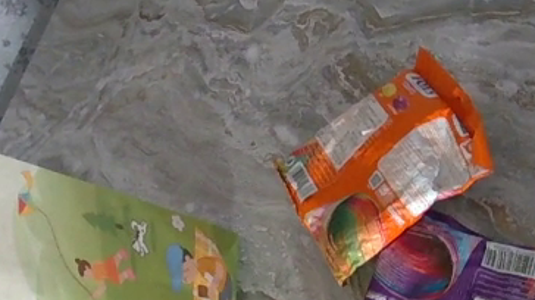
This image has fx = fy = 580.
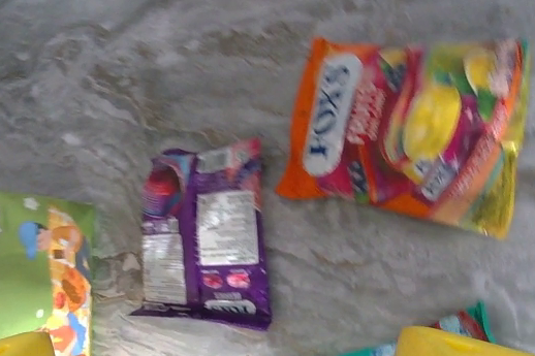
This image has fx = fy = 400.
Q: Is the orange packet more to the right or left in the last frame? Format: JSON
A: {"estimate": "right"}
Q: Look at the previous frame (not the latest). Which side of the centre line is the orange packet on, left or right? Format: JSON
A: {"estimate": "right"}
